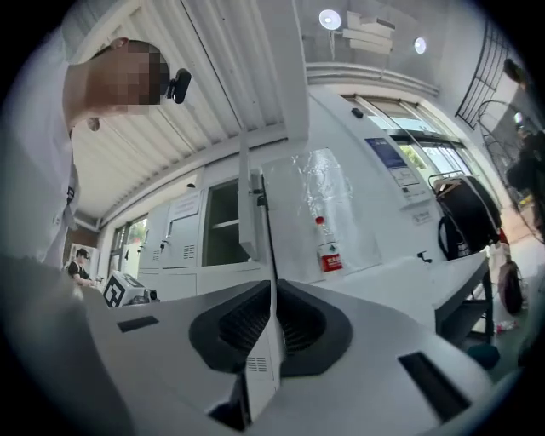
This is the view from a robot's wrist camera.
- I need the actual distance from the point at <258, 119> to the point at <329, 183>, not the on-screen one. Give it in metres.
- 1.250 metres
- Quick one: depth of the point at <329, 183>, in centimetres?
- 59.4 centimetres
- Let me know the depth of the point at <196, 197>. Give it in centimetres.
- 65.8 centimetres
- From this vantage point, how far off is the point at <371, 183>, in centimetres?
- 89.1 centimetres
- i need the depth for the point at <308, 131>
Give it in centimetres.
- 122.5 centimetres
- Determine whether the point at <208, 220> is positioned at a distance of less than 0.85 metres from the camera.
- Yep
